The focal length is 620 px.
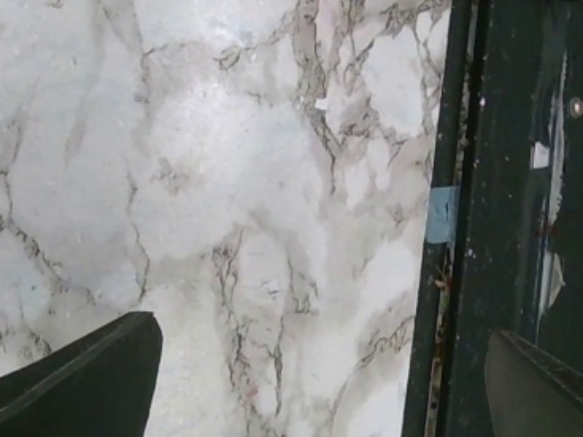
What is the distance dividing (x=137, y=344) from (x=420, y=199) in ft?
0.758

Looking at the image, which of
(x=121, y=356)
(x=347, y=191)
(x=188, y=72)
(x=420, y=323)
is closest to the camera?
(x=121, y=356)

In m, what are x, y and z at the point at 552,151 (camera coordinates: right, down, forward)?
(0.163, -0.042, 0.383)

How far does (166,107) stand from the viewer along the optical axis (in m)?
0.281

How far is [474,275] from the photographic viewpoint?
13.94 inches

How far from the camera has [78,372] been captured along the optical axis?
0.352 ft

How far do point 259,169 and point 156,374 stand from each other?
0.530 feet

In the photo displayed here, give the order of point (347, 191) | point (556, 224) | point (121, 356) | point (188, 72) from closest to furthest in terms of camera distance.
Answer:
point (121, 356)
point (188, 72)
point (347, 191)
point (556, 224)

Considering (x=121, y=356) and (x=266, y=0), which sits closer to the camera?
(x=121, y=356)

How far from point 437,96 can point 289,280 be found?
13.5cm

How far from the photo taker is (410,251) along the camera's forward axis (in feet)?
1.095

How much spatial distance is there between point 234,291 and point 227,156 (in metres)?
0.062

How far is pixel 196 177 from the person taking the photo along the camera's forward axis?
285mm

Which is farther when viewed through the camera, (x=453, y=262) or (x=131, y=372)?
(x=453, y=262)

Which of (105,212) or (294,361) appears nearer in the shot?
(105,212)

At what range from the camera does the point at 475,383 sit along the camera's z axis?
1.149 ft

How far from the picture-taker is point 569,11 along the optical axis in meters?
0.392

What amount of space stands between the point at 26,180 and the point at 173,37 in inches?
3.48

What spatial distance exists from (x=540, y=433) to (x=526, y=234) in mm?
291

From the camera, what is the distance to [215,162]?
0.289 meters

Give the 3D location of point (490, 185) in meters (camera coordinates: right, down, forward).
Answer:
(0.117, -0.020, 0.362)

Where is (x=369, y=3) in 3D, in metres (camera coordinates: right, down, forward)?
(0.041, -0.111, 0.330)

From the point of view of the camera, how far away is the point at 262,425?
29.2 centimetres
